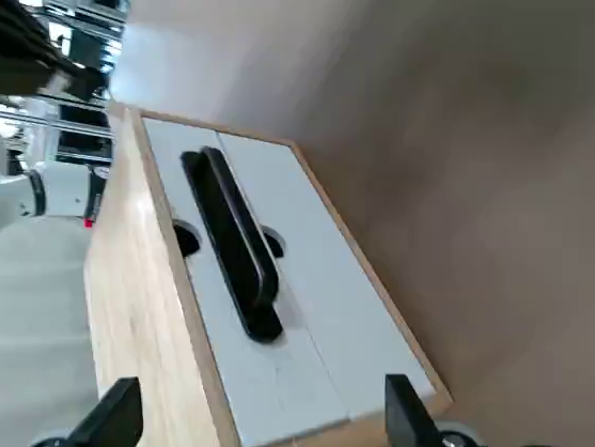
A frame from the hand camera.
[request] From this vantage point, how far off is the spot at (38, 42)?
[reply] 31.1 centimetres
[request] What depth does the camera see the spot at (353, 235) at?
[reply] 43.8 centimetres
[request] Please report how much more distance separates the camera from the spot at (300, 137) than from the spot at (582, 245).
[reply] 25.3 centimetres
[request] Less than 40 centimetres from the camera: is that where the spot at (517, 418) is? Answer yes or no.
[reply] yes
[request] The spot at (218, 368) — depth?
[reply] 25.3 centimetres
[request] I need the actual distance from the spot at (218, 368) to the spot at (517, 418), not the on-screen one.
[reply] 21.8 centimetres
